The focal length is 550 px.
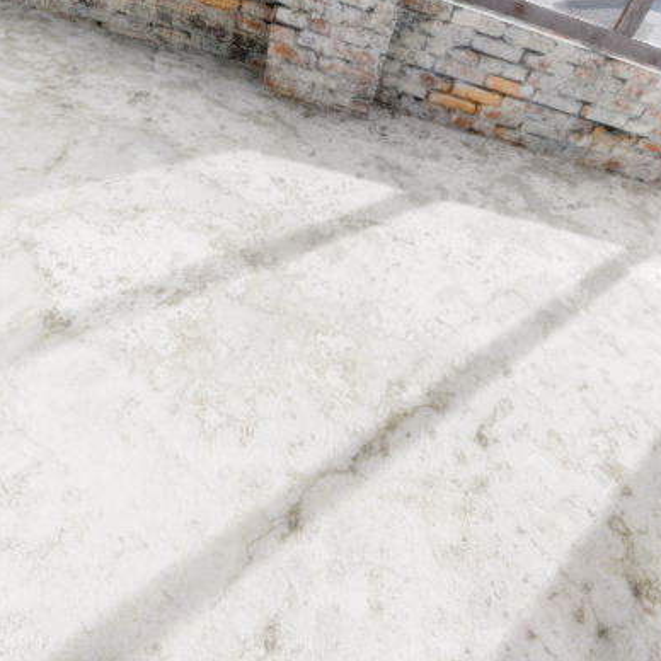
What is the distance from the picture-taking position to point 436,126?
3194mm

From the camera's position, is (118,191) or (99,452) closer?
(99,452)

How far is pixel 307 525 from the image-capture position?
166 centimetres

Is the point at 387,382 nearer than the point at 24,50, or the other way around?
the point at 387,382

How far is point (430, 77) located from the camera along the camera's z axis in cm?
298

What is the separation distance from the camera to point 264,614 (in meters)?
1.51

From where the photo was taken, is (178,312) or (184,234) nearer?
(178,312)

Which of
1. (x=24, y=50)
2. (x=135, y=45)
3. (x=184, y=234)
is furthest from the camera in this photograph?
(x=135, y=45)

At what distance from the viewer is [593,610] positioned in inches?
65.1

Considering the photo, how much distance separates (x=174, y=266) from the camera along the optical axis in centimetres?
212

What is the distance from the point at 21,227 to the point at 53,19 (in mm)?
1599

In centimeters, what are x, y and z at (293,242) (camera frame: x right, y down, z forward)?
(-14, -38, 233)

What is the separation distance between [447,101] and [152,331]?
2.20 meters

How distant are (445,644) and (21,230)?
1.92 m

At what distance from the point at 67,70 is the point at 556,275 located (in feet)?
8.50

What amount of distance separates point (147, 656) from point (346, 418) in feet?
2.62

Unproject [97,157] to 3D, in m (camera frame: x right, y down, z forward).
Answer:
(-0.97, -0.75, 2.39)

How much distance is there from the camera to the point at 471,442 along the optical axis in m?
1.92

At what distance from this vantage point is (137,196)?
90.6 inches

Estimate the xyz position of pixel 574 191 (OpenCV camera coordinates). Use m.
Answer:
(1.50, -0.85, 3.10)

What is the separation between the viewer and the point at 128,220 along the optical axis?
221 centimetres

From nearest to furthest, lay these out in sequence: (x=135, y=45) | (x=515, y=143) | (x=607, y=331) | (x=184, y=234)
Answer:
(x=184, y=234)
(x=607, y=331)
(x=135, y=45)
(x=515, y=143)

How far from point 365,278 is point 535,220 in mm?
1171
